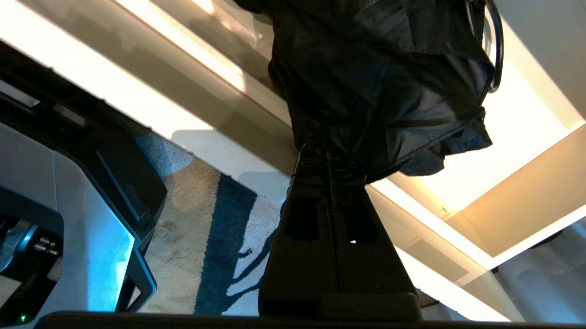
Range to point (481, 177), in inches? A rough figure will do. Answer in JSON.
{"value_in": 12}
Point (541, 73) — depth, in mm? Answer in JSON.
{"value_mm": 242}
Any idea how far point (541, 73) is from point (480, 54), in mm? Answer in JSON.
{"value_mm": 138}
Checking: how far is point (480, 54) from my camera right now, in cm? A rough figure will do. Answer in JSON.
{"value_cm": 15}
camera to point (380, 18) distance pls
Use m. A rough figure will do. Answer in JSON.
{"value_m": 0.14}
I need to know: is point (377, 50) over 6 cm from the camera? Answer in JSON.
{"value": true}
